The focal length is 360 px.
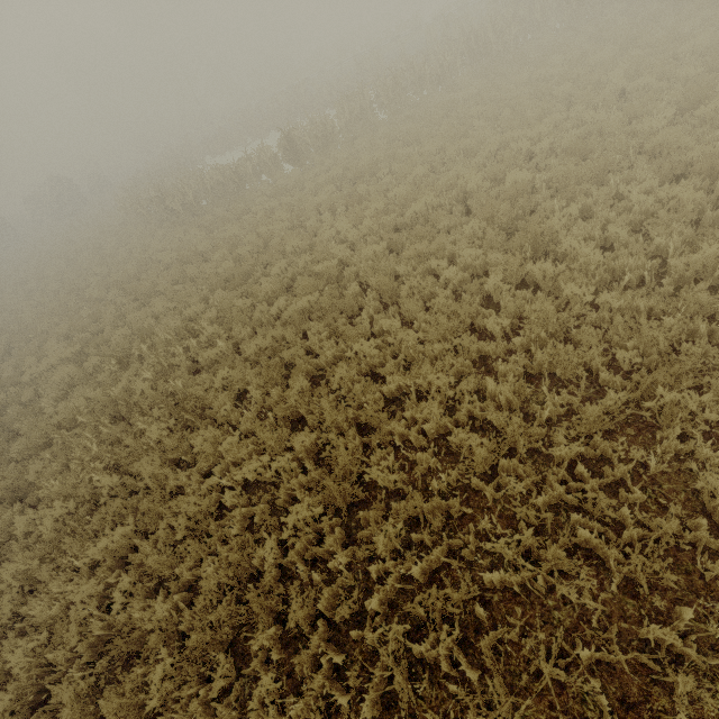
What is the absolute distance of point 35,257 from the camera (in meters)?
27.2

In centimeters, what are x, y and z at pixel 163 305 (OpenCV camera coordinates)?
(-633, -176, 1162)

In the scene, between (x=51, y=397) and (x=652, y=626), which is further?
(x=51, y=397)

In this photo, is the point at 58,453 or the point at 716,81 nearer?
the point at 58,453

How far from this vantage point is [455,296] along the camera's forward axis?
7.60m

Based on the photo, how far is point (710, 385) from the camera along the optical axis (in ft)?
14.1

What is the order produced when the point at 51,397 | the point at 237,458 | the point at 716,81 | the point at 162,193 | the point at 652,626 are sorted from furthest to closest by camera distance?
the point at 162,193
the point at 51,397
the point at 716,81
the point at 237,458
the point at 652,626

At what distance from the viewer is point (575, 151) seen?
8898 mm

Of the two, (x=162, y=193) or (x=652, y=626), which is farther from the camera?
(x=162, y=193)

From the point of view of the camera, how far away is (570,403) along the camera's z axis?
5.13m

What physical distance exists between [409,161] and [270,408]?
932 centimetres

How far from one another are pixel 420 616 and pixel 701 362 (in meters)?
4.54

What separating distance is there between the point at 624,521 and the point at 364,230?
859cm

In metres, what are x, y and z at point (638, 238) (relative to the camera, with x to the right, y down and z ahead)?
(4.96, -2.15, 6.39)

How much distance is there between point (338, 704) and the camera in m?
3.86

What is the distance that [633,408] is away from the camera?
4.54m

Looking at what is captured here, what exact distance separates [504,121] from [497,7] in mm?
15657

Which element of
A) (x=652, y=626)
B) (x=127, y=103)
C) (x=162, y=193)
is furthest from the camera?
(x=127, y=103)

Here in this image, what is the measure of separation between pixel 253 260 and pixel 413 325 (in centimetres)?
671

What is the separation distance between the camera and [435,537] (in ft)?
14.9
